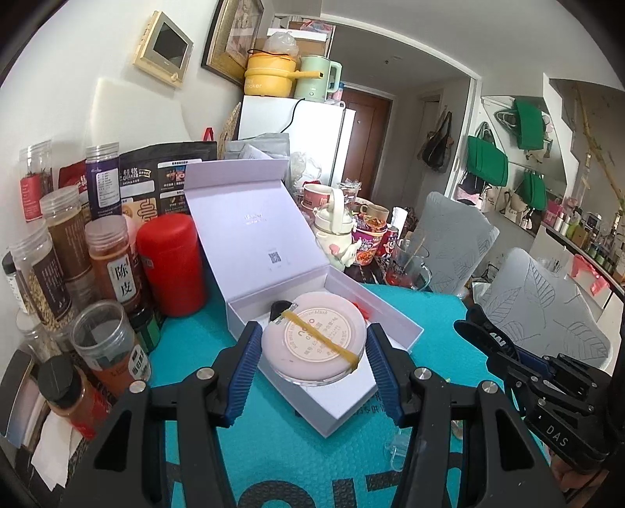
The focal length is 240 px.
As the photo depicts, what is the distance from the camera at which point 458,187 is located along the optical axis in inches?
64.95

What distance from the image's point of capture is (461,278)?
2.352 ft

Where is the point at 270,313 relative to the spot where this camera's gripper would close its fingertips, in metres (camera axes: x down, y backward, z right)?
(0.049, -0.269, -0.070)

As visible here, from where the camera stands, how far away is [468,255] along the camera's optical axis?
0.709 meters

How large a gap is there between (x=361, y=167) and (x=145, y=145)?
381.8cm

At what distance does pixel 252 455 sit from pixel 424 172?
275.0cm

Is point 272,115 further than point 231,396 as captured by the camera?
Yes

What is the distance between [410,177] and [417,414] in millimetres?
3156

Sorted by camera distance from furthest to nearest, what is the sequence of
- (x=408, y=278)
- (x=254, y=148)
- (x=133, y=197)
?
(x=254, y=148) → (x=408, y=278) → (x=133, y=197)

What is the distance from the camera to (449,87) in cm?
160.4

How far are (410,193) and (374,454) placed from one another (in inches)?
115.86

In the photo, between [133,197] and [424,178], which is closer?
[133,197]

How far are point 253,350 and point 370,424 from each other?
25.1cm

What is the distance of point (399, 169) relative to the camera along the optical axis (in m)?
3.081

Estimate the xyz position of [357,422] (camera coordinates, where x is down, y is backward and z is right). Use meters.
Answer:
(0.203, -0.257, 0.060)

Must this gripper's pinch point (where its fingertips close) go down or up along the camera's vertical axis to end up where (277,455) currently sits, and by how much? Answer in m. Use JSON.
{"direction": "down", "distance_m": 0.180}

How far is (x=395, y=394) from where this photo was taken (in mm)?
71

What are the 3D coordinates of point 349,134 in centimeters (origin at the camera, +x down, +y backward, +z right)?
(-59.0, -96.4, 17.5)

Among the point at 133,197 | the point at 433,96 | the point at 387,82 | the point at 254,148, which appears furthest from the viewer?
the point at 387,82

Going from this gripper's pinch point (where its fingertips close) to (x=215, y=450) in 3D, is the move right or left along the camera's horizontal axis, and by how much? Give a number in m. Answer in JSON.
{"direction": "left", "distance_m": 0.025}

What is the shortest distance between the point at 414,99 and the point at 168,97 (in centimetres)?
332.4

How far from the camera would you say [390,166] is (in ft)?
10.875

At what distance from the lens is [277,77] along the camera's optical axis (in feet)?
2.565

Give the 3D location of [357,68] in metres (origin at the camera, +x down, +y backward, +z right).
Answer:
(-2.503, -2.258, 0.593)

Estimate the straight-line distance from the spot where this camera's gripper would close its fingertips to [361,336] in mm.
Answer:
32

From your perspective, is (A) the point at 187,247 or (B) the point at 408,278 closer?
(A) the point at 187,247

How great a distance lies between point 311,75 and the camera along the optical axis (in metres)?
0.743
